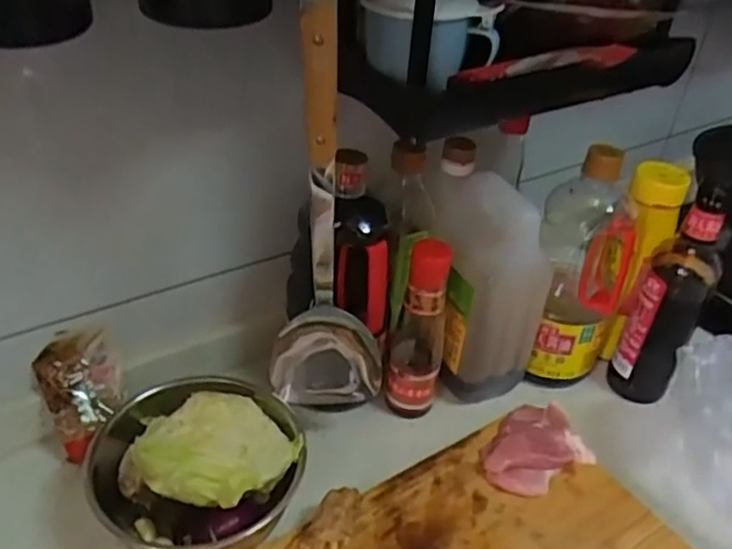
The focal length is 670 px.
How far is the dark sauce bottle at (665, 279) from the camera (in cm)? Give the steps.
Edge pixels: (722, 189), (623, 397)
True span ~ 22.8 cm
Span in the image = sqrt((722 - 623)**2 + (397 - 189)**2) = 230 px
Distance = focal length * true span / span in the image = 670 * 22.8 / 230 = 66.4 cm
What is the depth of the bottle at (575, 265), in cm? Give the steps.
Edge pixels: (597, 143), (572, 383)
True span ~ 24.3 cm
Span in the image = sqrt((597 - 572)**2 + (383 - 143)**2) = 241 px
Distance = focal length * true span / span in the image = 670 * 24.3 / 241 = 67.6 cm
